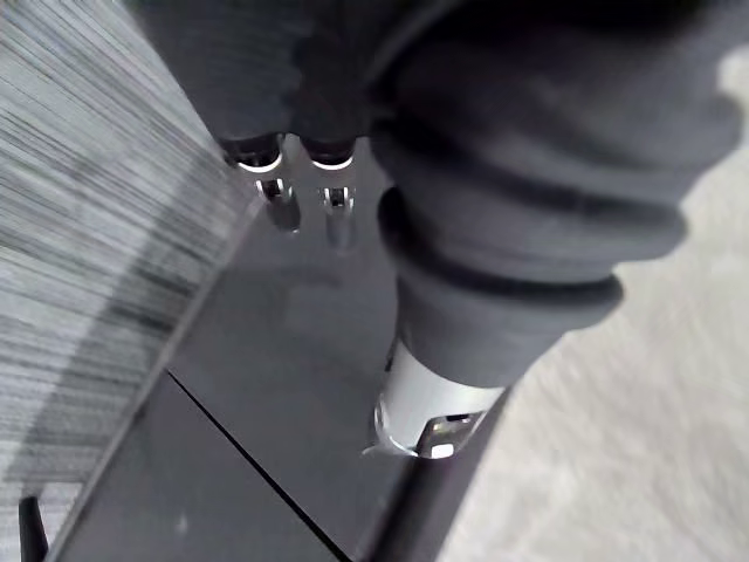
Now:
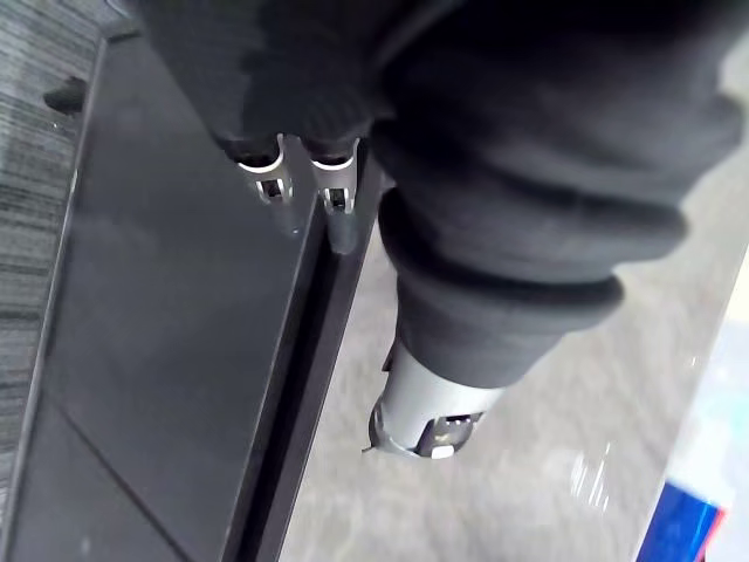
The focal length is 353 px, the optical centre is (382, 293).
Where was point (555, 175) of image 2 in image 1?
on the gripper
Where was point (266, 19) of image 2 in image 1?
on the gripper
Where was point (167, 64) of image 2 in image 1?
on the gripper
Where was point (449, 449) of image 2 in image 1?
on the gripper
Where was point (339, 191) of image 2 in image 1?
on the gripper
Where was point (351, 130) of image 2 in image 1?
on the gripper
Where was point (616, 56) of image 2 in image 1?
on the gripper
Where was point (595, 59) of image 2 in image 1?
on the gripper
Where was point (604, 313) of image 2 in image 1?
on the gripper
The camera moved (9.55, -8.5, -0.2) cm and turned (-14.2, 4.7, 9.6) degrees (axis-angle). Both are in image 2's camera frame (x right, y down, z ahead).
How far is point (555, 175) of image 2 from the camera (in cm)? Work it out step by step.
In image 1: it moves with the camera, so can't triangulate
Estimated depth ≈ 5.0 cm
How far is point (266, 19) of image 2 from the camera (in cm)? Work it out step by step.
In image 1: it moves with the camera, so can't triangulate
Estimated depth ≈ 5.8 cm
